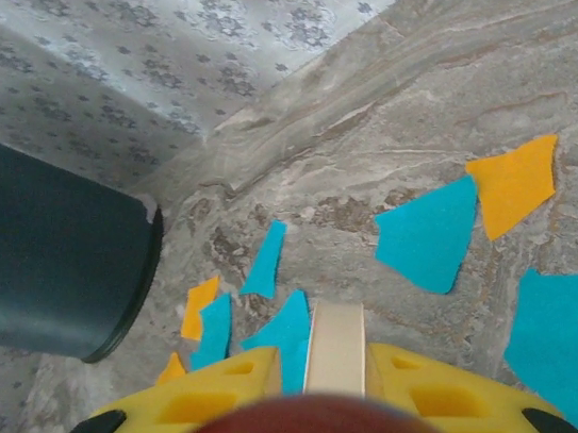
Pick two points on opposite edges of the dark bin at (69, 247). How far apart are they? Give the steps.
True size ≈ 21.6 cm
Edge pixels: (39, 350), (72, 174)
Apparent size = √((72 − 39)² + (350 − 174)²) = 179 px
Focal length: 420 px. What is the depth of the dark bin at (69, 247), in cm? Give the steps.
Distance = focal length × true size / apparent size = 420 × 21.6 / 179 = 50.7 cm
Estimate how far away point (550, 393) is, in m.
0.184
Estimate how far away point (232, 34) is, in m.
0.430
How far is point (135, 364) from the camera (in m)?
0.462
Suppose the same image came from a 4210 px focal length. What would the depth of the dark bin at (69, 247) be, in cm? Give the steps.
Distance = focal length × true size / apparent size = 4210 × 21.6 / 179 = 508.0 cm
